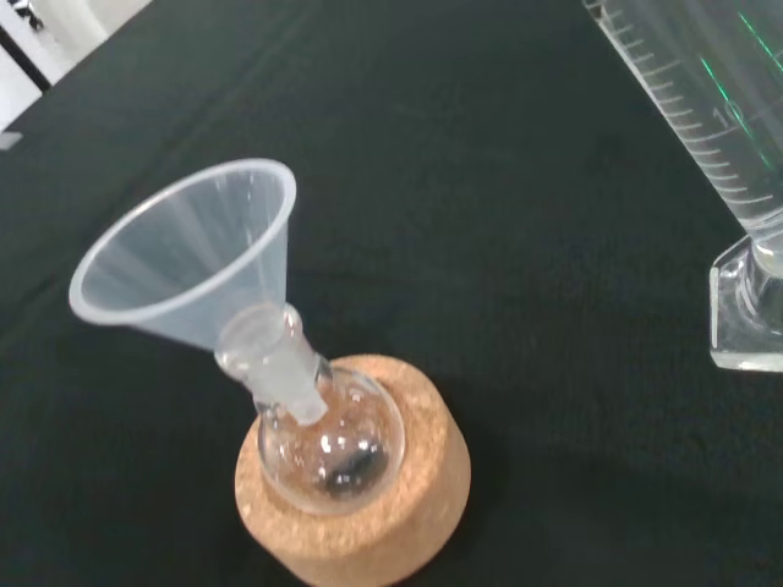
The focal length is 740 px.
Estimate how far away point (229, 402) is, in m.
0.332
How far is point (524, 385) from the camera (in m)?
0.284
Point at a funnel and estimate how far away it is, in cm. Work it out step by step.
Pixel: (189, 269)
Edges: (140, 204), (403, 435)
Apparent span = √((403 - 140)² + (435 - 204)²) = 350 px
Actual span ≈ 11.1 cm
Distance from the camera = focal length · actual span / apparent span = 740 · 11.1 / 350 = 23.5 cm
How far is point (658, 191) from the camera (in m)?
0.329
